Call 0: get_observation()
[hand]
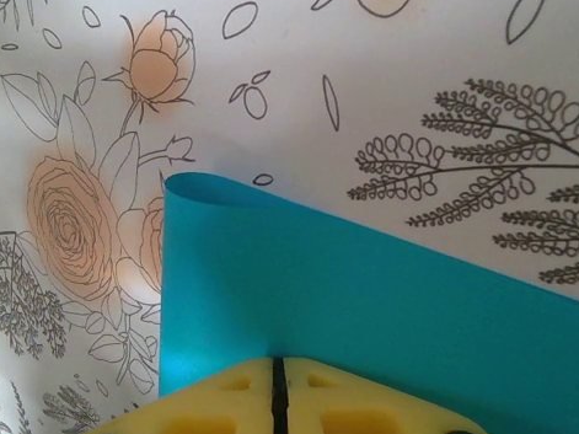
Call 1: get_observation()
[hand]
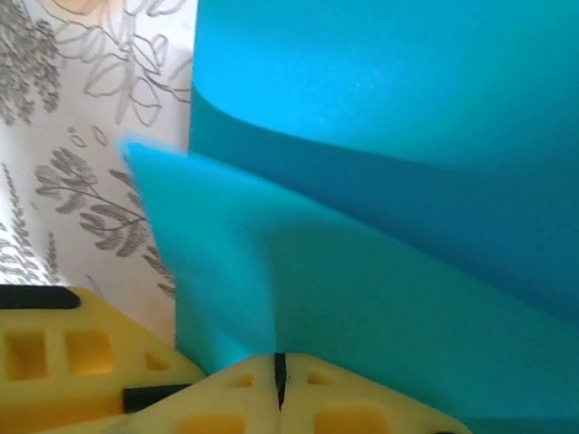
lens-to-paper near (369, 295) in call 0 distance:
7.9 cm
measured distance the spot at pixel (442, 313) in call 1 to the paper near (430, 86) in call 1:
3.2 cm
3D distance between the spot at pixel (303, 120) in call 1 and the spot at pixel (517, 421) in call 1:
5.2 cm
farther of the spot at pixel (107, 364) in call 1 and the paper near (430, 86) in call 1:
The spot at pixel (107, 364) in call 1
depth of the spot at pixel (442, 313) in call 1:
7.0 cm
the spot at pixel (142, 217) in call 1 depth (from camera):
11.3 cm
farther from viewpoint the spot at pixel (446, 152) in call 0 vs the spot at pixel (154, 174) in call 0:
The spot at pixel (154, 174) in call 0
